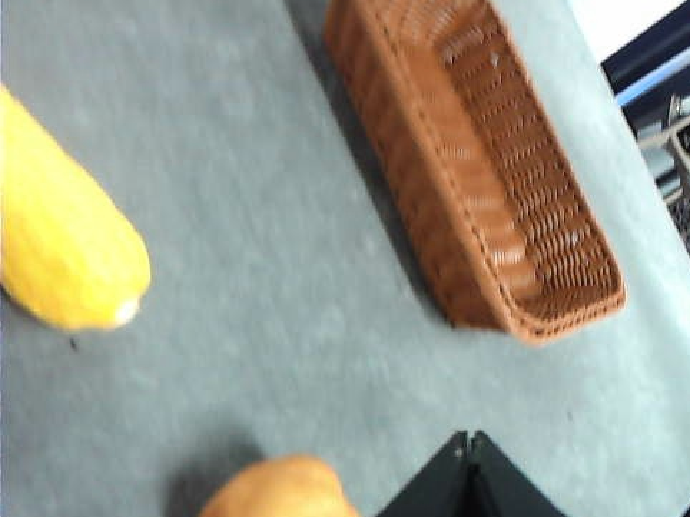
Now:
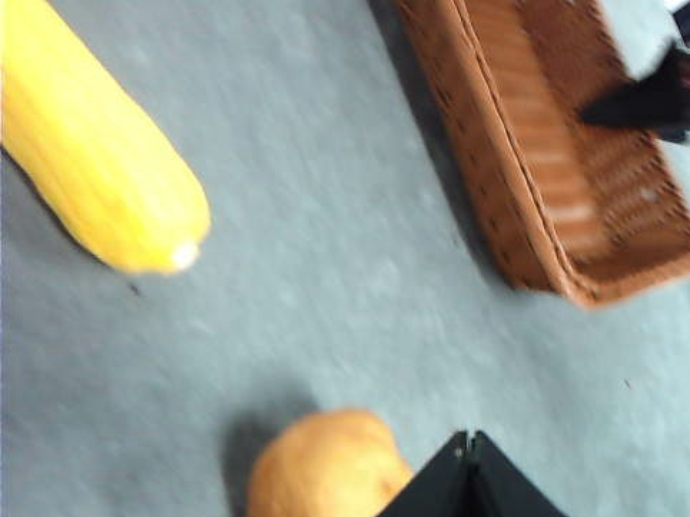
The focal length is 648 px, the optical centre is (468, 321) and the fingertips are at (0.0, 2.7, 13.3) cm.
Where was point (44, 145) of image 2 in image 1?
out of view
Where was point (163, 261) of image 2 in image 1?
[106, 318]
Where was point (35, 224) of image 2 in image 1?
out of view
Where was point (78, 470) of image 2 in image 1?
out of view
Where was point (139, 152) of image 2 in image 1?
[82, 215]
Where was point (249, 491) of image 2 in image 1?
out of view
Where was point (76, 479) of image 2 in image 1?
out of view
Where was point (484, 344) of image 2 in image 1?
[428, 384]
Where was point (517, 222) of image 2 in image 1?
[462, 265]
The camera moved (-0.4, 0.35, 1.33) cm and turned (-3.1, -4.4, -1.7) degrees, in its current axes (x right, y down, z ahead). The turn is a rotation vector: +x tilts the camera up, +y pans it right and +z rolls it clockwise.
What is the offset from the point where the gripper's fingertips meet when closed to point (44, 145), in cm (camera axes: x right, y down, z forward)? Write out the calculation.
In image 1: out of view, so can't triangulate
Estimated depth ≈ 21.2 cm
Right of the camera = (x - centre x) * depth / focal length = (44 - 468) * 21.2 / 648 = -13.9 cm
Down from the camera = (y - centre y) * depth / focal length = (145 - 321) * 21.2 / 648 = -5.8 cm
From the fingertips = (right, down, depth) - fingertips = (-13.9, -5.8, 21.2) - (0.0, 2.7, 13.3) = (-13.9, -8.5, 7.9) cm
Would closing now pinch that exact spot? no
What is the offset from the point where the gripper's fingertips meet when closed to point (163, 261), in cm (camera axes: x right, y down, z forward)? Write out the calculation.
In image 1: (106, 318)
Lens distortion: small
With the camera's turn undone = (106, 318) rotated by (3.1, 4.4, 1.7) degrees = (169, 274)
Parallax in y = 274 - 261 = 13 px
Pixels from centre = 274 - 321 = -47 px
Depth = (focal length * move down - pixels from centre * move ahead) / parallax = (648 * 0.35 - (-47) * 1.33) / 13 = (226.8 - (-62.51)) / 13 = 289.31 / 13 = 22.3 cm
Right of the camera = (x - centre x) * depth / focal length = (163 - 468) * 22.3 / 648 = -10.5 cm
Down from the camera = (y - centre y) * depth / focal length = (261 - 321) * 22.3 / 648 = -2.1 cm
From the fingertips = (right, down, depth) - fingertips = (-10.5, -2.1, 22.3) - (0.0, 2.7, 13.3) = (-10.5, -4.8, 9.0) cm
Would closing now pinch that exact spot? no
